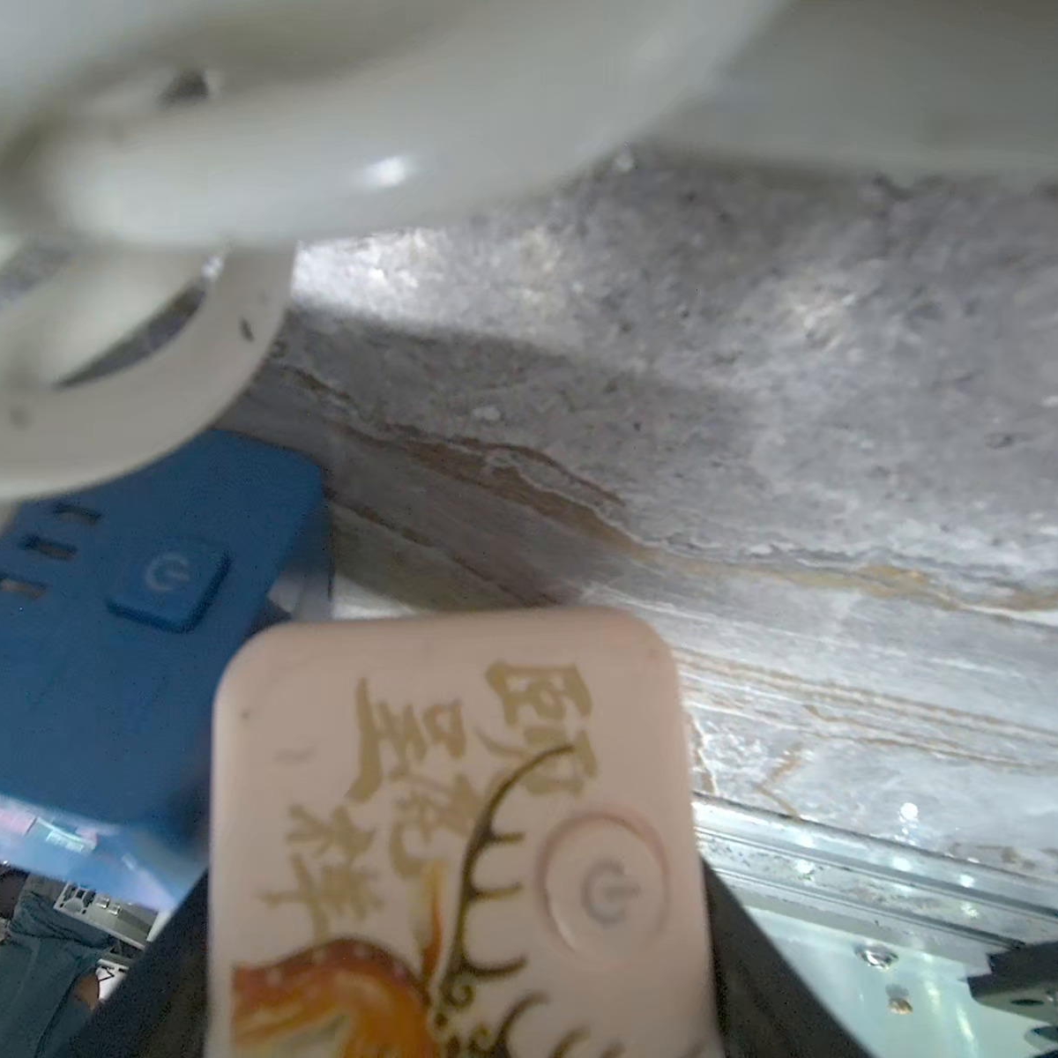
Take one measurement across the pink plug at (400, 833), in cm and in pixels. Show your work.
Real span ≈ 5.4 cm
Edges: (212, 833), (695, 833)
Apparent span = 695 - 212 = 483 px
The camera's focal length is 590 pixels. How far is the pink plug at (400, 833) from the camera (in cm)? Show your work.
Distance = focal length * real span / apparent span = 590 * 5.4 / 483 = 6.6 cm
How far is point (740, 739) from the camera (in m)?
0.138
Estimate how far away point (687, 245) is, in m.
0.068
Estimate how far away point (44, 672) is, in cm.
7.5
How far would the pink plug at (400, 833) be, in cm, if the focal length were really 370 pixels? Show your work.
Distance = focal length * real span / apparent span = 370 * 5.4 / 483 = 4.1 cm
